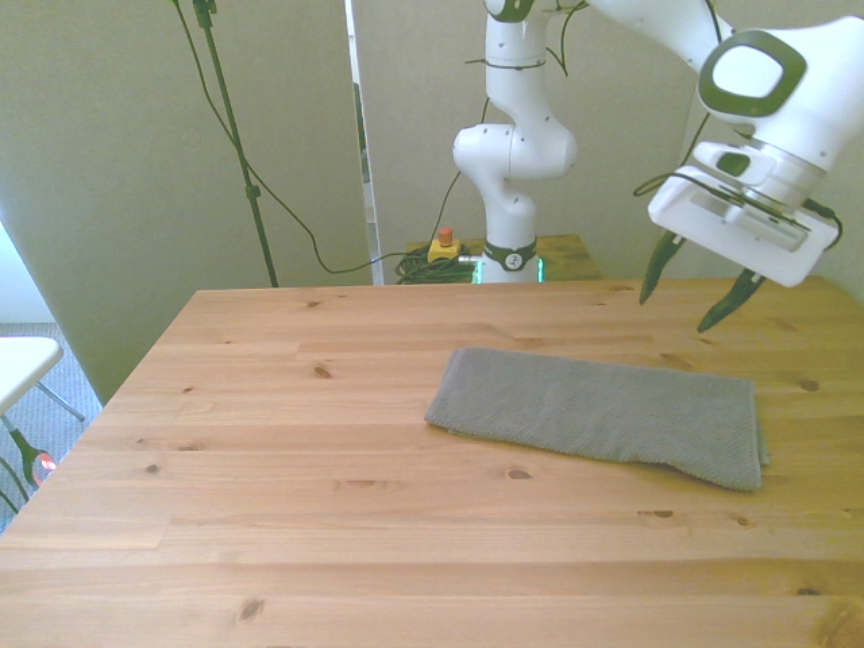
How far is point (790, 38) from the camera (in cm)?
55.8
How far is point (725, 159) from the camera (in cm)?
57.6
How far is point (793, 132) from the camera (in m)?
0.553
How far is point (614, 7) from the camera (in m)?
0.704
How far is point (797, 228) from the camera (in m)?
0.604
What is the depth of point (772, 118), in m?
0.568
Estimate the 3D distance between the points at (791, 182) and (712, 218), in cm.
8.2
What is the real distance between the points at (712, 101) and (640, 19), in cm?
18.9
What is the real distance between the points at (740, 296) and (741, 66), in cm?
26.2
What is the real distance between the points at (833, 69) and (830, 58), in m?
0.012
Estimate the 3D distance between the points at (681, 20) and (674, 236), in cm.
31.2
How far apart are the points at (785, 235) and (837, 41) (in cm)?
19.9
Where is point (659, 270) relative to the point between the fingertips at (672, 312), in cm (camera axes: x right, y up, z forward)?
-3.1, 5.2, -3.0
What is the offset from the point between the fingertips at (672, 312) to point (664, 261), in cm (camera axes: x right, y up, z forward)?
-2.6, 6.3, -3.6
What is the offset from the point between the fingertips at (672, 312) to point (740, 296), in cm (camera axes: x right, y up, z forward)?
6.7, 1.9, -3.6
